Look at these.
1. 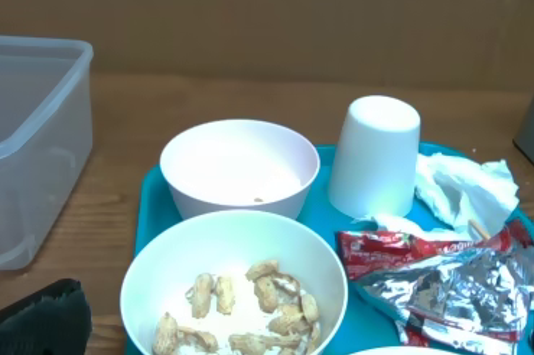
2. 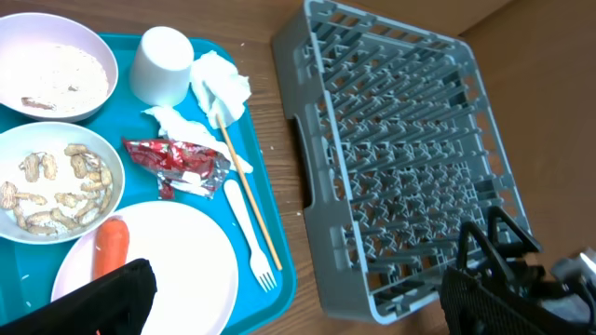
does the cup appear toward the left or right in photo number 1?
Right
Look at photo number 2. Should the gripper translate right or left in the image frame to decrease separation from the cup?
Left
